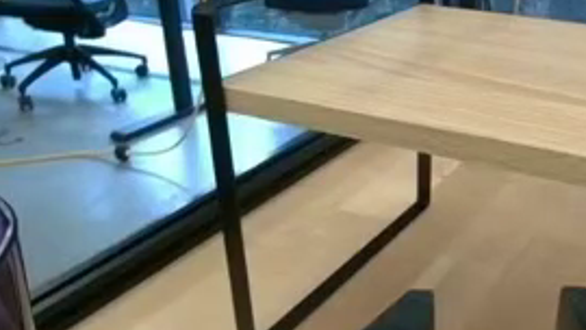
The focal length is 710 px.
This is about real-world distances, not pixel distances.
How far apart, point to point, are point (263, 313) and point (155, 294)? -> 70 mm
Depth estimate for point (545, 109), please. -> 269 mm
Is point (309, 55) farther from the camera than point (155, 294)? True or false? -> False
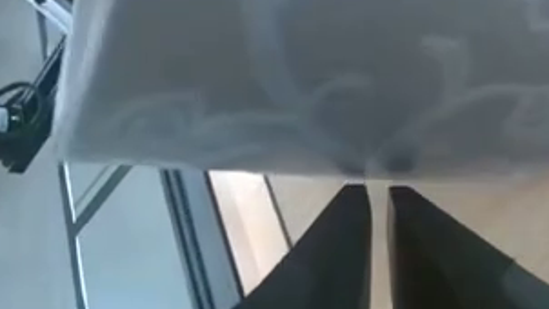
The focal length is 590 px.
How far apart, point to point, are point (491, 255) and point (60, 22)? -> 565 mm
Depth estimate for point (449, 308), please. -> 71 mm
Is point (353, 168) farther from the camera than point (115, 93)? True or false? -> True
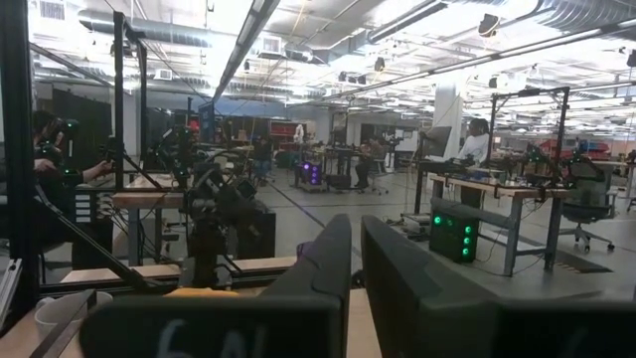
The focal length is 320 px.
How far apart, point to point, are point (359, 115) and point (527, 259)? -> 3294 mm
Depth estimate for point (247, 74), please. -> 5315 mm
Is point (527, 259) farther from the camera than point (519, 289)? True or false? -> True
